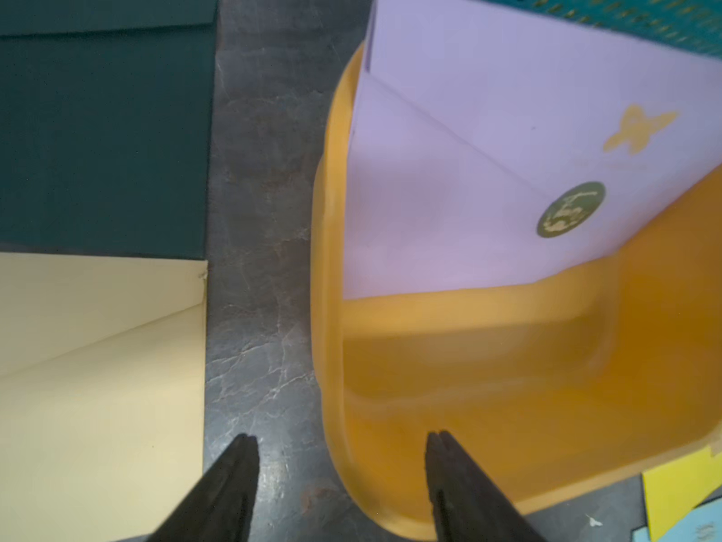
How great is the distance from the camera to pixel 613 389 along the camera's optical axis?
198 millimetres

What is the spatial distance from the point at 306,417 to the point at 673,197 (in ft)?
0.754

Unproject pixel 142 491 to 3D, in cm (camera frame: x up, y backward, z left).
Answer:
(-8.7, -12.1, 9.2)

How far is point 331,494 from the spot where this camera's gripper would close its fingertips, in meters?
0.084

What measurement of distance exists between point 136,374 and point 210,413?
35 mm

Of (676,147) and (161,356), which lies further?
(676,147)

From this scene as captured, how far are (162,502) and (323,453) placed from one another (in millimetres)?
72

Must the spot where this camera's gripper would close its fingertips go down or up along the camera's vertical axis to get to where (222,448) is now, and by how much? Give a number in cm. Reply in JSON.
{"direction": "down", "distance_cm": 2.5}

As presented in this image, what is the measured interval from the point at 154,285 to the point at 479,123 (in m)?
0.135

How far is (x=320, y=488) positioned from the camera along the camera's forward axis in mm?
153

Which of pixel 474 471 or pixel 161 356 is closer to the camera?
pixel 474 471

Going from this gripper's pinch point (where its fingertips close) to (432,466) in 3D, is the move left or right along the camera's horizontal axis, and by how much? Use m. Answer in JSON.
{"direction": "right", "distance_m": 0.028}

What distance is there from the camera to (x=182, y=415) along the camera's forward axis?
12.6 centimetres

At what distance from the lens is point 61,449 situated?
109 mm

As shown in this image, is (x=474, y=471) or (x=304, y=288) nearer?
(x=474, y=471)

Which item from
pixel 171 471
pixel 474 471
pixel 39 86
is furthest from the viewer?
pixel 171 471

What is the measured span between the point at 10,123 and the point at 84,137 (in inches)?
0.86

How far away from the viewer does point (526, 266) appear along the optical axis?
18.0 cm

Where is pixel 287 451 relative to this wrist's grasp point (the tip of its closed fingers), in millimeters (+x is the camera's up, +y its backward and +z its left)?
(-32, -51, 30)

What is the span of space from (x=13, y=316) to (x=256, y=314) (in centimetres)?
8.6

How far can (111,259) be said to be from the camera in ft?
0.373

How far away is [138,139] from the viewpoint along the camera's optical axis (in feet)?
0.381

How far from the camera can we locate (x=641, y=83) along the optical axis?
10.9 cm

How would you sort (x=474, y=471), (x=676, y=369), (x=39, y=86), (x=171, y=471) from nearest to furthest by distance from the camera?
1. (x=474, y=471)
2. (x=39, y=86)
3. (x=171, y=471)
4. (x=676, y=369)

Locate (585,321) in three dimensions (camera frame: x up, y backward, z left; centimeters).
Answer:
(-3.2, -21.6, -15.1)

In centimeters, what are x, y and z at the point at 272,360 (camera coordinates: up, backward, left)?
(-4.0, -14.1, 4.2)

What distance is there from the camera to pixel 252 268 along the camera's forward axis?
0.446 ft
